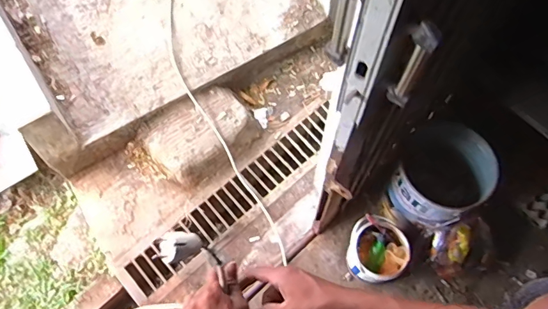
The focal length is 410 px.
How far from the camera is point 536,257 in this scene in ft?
4.607

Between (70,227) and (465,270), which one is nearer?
(465,270)

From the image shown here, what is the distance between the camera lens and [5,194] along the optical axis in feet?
6.147

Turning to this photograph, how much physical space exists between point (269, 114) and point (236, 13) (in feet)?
1.449

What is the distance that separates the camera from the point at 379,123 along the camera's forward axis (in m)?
0.997

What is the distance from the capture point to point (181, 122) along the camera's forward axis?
5.308ft

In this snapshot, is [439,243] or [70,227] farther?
[70,227]

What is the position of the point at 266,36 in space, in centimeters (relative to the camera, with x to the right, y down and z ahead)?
(-2.9, -48.9, 171.8)

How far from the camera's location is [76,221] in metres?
1.729

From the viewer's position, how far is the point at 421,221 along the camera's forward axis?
129.4 cm

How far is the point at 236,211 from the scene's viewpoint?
1574 mm

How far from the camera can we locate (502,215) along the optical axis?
143.5 centimetres

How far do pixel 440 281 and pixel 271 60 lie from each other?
1100 millimetres

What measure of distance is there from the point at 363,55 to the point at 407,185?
2.393 ft

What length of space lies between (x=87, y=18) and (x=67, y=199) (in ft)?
2.493

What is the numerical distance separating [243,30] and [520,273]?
1.362 metres

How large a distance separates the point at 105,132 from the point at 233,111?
48.4 centimetres

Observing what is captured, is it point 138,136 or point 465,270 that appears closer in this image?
point 465,270

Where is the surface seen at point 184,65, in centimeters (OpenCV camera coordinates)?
(-35.5, -35.2, 164.4)

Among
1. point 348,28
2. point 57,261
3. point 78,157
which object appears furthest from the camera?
point 57,261

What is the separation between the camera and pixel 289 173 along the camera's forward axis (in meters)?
1.645

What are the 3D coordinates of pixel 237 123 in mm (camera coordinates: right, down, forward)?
(-144, -124, 1640)

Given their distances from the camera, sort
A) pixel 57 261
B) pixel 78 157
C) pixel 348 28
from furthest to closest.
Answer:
pixel 57 261 → pixel 78 157 → pixel 348 28
